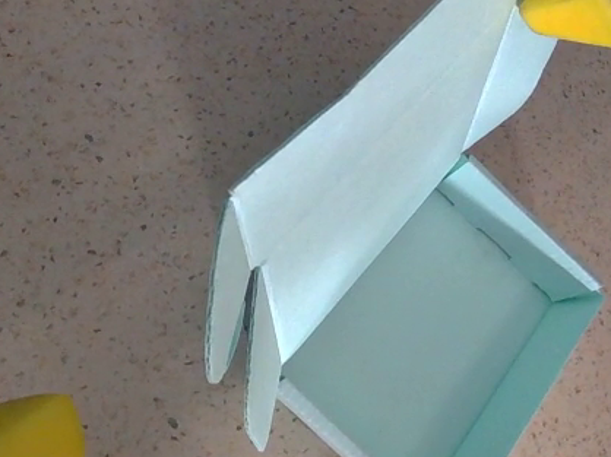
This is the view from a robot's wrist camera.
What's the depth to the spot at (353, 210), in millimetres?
188 mm from the camera.

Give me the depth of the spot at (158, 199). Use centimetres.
28.7 cm or so.

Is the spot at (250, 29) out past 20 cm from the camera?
Yes.

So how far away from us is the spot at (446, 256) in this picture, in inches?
12.5 in, roughly.

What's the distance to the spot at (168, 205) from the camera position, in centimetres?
Roughly 28.7 cm.

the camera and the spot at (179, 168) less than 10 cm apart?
No.

